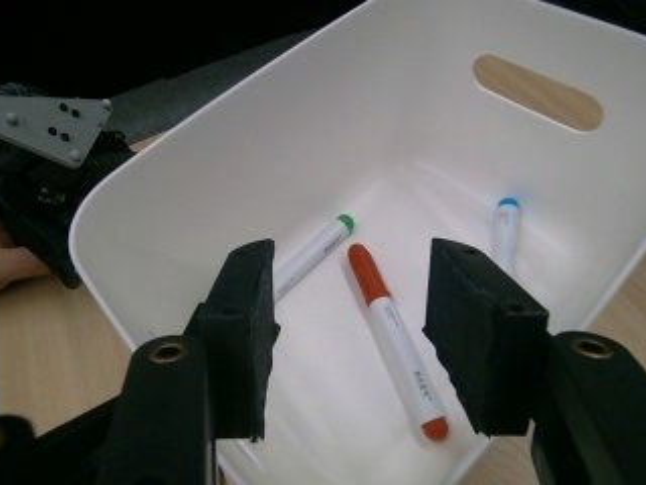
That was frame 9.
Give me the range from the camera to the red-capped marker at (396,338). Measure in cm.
27.4

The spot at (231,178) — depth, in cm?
24.9

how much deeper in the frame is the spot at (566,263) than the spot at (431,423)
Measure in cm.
4.7

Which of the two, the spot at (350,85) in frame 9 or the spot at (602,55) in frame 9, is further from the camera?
spot at (350,85) in frame 9

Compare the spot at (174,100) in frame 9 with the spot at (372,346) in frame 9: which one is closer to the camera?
spot at (372,346) in frame 9

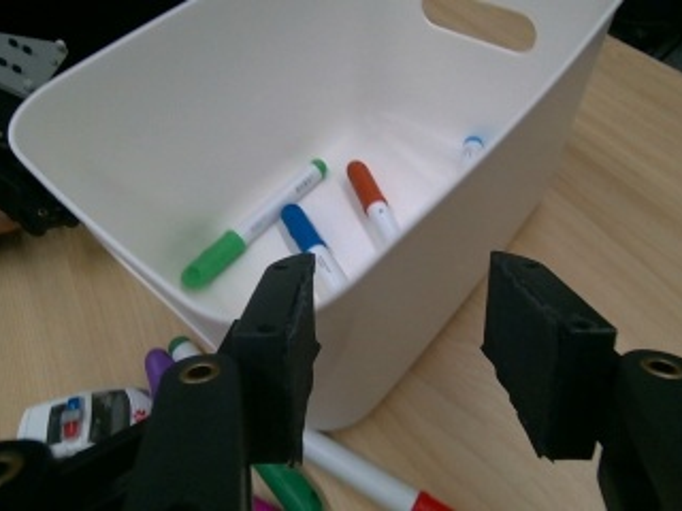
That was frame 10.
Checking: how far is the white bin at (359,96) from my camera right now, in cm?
37.2

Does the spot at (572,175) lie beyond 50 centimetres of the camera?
no

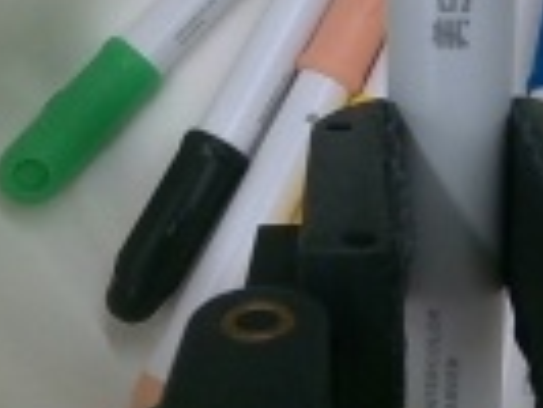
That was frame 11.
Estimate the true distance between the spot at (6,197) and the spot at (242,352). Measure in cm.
17.5

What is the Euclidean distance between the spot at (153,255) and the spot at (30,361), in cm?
3.7

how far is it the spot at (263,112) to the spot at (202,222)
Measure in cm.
3.1

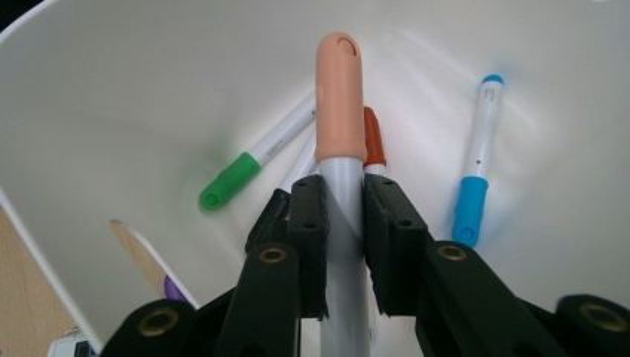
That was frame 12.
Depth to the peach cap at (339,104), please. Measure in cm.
9.8

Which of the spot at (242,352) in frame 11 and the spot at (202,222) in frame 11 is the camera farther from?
spot at (202,222) in frame 11

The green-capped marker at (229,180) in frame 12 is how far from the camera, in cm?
21.9

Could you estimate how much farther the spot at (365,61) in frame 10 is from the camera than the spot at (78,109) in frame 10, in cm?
12.8

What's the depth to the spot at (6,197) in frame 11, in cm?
23.1

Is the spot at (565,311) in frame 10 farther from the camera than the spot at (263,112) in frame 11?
no

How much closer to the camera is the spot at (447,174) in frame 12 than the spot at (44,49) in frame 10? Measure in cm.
6.2

